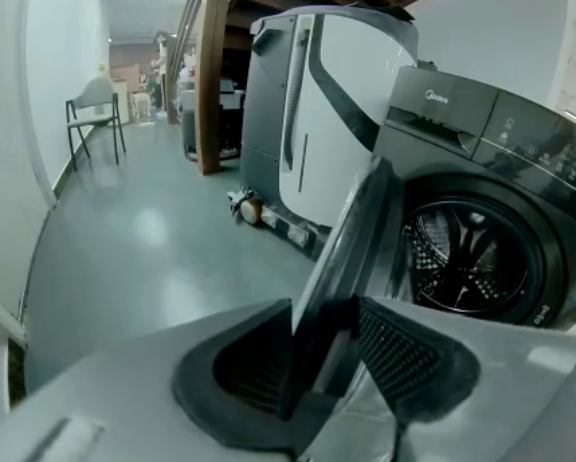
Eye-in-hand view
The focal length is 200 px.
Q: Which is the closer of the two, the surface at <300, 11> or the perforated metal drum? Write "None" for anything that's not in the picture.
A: The surface at <300, 11>, it seems.
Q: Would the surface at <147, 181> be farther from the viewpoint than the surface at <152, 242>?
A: yes
